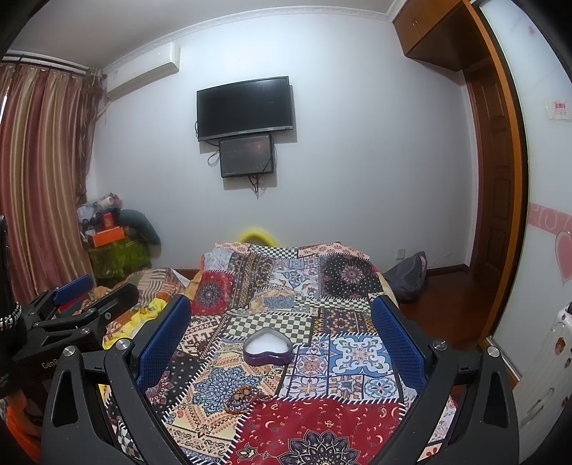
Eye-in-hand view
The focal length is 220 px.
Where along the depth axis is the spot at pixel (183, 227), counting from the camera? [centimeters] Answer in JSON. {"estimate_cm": 175.5}
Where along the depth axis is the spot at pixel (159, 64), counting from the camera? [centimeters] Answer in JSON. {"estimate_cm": 124.9}
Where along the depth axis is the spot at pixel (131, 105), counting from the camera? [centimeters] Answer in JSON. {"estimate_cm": 148.2}
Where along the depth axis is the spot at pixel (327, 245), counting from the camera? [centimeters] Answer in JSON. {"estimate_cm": 103.8}
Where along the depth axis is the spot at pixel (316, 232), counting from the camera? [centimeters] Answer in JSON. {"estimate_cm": 169.0}
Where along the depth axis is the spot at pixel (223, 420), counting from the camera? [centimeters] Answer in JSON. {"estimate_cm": 23.2}
